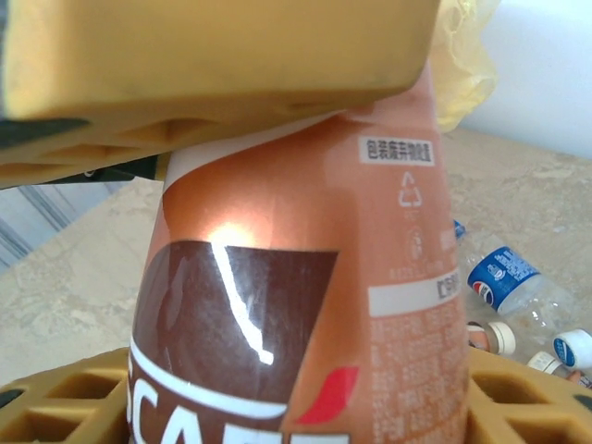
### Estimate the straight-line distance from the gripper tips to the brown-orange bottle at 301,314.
5.0 centimeters

